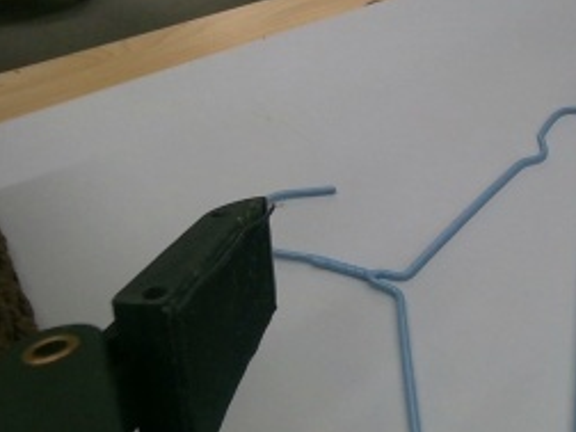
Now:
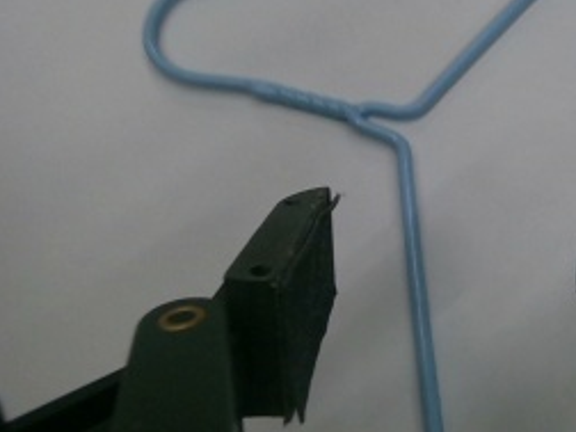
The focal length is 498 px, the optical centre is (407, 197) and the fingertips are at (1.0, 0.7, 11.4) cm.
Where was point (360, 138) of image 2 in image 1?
[374, 291]
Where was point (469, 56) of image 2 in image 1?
[438, 244]
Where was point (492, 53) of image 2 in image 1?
[451, 243]
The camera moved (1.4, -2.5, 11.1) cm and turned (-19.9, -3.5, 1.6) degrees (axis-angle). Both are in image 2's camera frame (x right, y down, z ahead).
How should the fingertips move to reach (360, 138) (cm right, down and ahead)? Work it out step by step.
In image 1: (374, 291)
Lens distortion: small
Without the rotation = (374, 291) rotated by (19.9, 3.5, -1.6) degrees = (405, 117)
Shift in x = 405 - 360 = 45 px
Pixels from centre = 405 - 407 = -2 px
Depth = (focal length · move right - pixels from centre · move ahead) / shift = (498 · 1.4 - (-2) · 11.1) / 45 = (697.2 - (-22.2)) / 45 = 719.4 / 45 = 16.0 cm
Right of the camera = (x - centre x) · depth / focal length = (360 - 407) · 16.0 / 498 = -1.5 cm
Down from the camera = (y - centre y) · depth / focal length = (138 - 197) · 16.0 / 498 = -1.9 cm
Offset = (right, down, depth) - fingertips = (-1.5, -1.9, 16.0) - (1.0, 0.7, 11.4) = (-2.5, -2.6, 4.6) cm
Would the fingertips close on that exact spot? no
